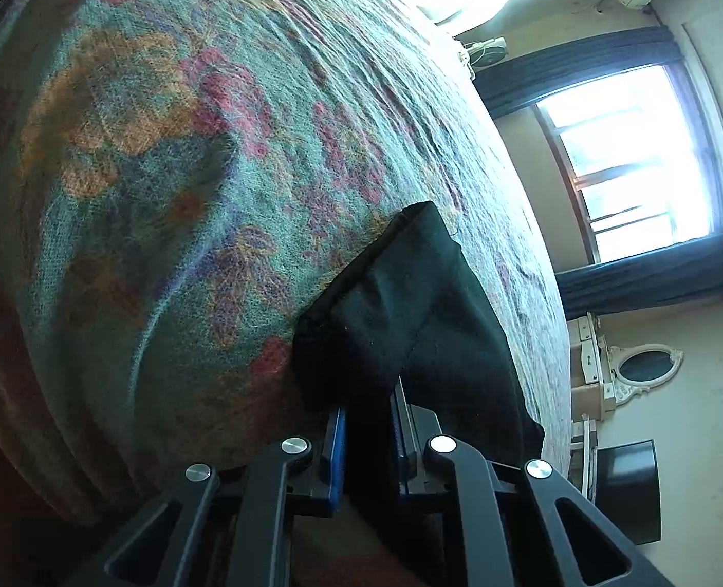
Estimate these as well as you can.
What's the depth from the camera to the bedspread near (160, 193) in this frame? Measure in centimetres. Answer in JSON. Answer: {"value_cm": 8.7}
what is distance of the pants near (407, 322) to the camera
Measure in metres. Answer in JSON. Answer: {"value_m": 0.143}
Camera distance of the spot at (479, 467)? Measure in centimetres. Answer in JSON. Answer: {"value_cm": 6.1}
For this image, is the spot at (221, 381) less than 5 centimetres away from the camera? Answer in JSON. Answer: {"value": false}
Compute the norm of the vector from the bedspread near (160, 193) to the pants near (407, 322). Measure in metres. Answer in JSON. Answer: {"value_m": 0.115}
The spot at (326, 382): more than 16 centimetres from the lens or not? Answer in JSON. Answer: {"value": false}
